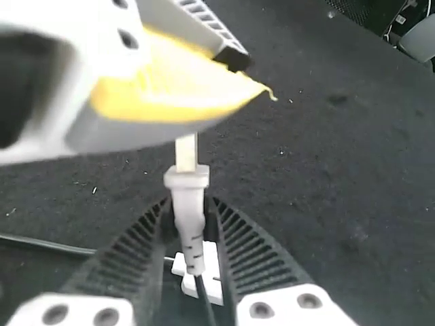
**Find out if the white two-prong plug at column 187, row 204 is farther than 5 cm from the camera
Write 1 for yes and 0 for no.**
1

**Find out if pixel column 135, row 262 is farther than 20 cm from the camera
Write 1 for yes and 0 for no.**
0

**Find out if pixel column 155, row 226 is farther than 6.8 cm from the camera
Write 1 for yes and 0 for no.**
1

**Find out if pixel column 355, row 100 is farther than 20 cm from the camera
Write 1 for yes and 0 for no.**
1

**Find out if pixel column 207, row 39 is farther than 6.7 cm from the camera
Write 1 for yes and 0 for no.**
1

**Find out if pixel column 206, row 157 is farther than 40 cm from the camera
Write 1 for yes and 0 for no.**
0

